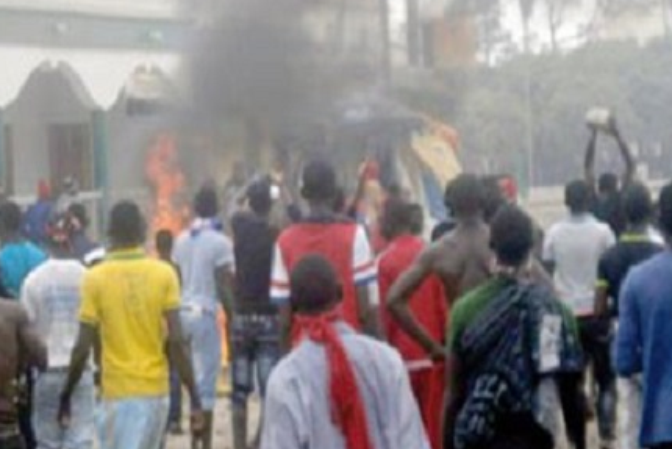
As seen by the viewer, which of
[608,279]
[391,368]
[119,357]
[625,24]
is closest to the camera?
[391,368]

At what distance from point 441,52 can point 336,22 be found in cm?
384

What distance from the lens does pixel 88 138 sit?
3188cm

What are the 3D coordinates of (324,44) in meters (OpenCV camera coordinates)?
(-0.19, -2.86, 32.73)

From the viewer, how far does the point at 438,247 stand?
9152mm

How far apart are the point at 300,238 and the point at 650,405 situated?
238cm

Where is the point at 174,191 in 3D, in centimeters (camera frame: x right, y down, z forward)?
(-245, -50, 3107)

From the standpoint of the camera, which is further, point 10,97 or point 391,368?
point 10,97

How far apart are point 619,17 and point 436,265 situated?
45.9 m

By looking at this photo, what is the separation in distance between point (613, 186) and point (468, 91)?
85.6 ft

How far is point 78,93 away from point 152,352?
21.4 m

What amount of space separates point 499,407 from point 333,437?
1.33 metres

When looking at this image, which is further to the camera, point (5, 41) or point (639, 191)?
point (5, 41)

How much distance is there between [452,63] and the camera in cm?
3572

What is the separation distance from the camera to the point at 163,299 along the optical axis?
30.5 feet

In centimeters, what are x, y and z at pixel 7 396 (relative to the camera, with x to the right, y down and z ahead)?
(-140, 73, 870)

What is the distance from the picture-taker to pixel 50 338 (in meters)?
10.9

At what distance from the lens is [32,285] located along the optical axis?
10.9m

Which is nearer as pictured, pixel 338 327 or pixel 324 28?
pixel 338 327

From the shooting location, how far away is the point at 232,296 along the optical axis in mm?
13249

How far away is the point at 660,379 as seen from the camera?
25.3ft

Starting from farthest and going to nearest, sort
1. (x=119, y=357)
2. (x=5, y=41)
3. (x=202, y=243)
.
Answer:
(x=5, y=41), (x=202, y=243), (x=119, y=357)

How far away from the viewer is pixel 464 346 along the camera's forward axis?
7445 mm
